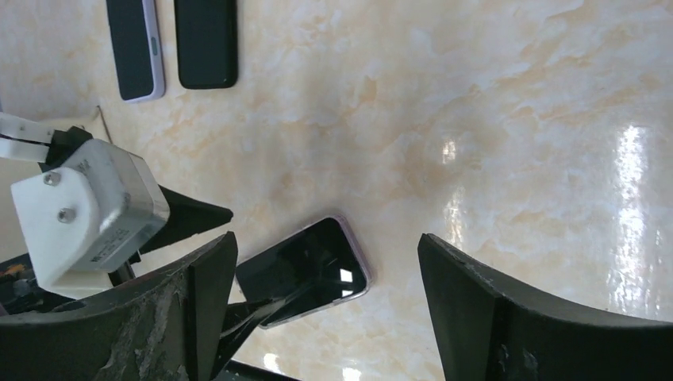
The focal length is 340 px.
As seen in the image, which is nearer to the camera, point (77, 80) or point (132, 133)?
point (132, 133)

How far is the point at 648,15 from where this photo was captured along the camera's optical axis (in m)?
0.190

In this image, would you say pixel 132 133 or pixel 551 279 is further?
pixel 132 133

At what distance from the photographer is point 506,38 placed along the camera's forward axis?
0.223 metres

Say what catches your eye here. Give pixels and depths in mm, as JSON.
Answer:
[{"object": "phone", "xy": [305, 272], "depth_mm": 316}]

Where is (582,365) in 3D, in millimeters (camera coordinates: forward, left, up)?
(54, -39, -28)

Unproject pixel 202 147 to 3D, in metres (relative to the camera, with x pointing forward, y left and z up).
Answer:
(0.370, 0.145, 0.049)

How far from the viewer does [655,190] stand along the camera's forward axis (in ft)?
0.653

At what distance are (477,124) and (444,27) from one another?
0.236ft

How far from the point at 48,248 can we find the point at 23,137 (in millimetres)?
46

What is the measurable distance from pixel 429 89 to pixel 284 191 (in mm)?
159

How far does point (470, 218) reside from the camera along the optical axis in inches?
9.87

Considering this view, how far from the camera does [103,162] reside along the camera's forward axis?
132mm

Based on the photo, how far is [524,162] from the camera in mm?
229

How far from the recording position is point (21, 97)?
546 mm

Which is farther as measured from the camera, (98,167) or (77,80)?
(77,80)

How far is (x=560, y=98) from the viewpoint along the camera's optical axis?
21.4 centimetres

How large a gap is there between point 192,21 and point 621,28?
0.344 metres
